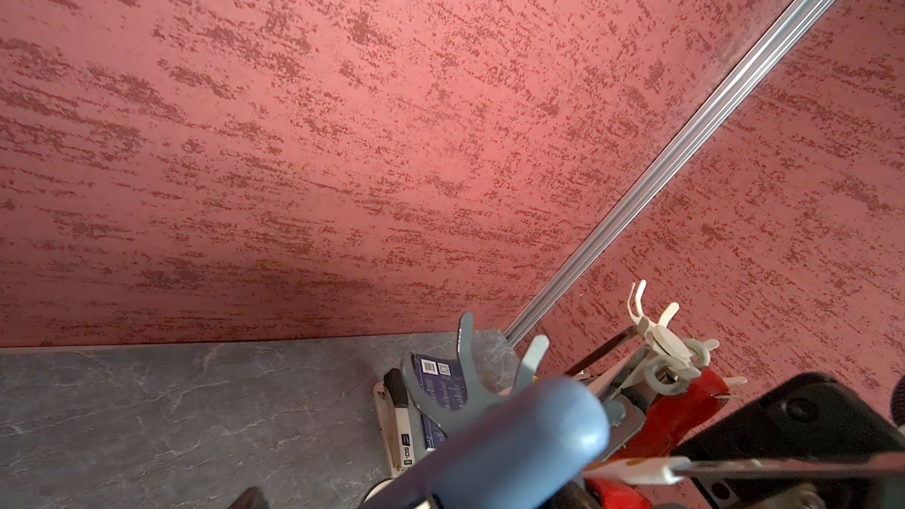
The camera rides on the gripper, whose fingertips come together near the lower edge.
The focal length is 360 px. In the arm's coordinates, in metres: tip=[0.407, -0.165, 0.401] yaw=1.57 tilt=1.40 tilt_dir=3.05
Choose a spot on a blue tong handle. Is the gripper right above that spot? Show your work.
Blue tong handle: at (522, 440)
Going straight down, the gripper lands at: (410, 501)
Offset right in the image ≈ 0.006 m
Offset up in the image ≈ -0.004 m
Image right, in the arm's axes = (cos(yaw), sin(yaw)) = (cos(1.57), sin(1.57)) = (0.001, 1.000)
Image up, in the arm's axes = (-sin(yaw), cos(yaw)) = (-1.000, 0.001)
Move = offset right × image right + offset up × image up = 0.006 × (0.001, 1.000) + (-0.004) × (-1.000, 0.001) = (0.004, 0.006) m
Goal = tip + move = (0.407, -0.165) + (0.004, 0.006) = (0.411, -0.159) m
Length of the move = √(0.004² + 0.006²) = 0.007 m
Lined up (within 0.02 m)? 0.007 < 0.02, so yes
